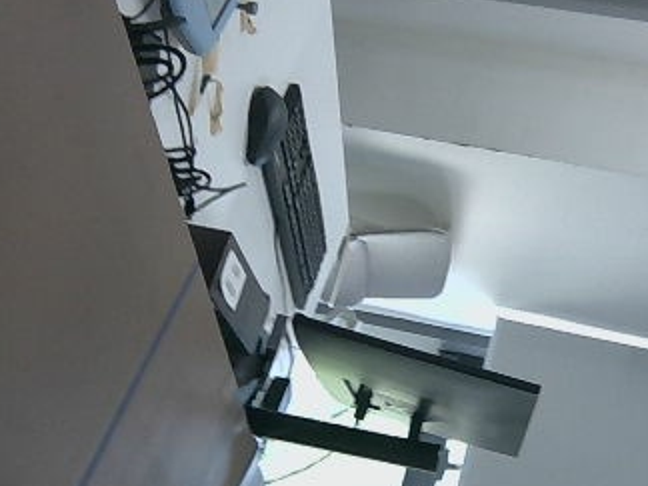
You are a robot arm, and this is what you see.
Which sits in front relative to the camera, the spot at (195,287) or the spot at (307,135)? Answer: spot at (195,287)
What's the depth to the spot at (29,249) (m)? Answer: 0.612
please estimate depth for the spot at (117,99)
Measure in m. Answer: 0.687
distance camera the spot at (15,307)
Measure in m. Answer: 0.609
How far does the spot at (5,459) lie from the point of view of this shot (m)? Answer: 0.633
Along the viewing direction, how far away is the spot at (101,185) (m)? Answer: 0.688
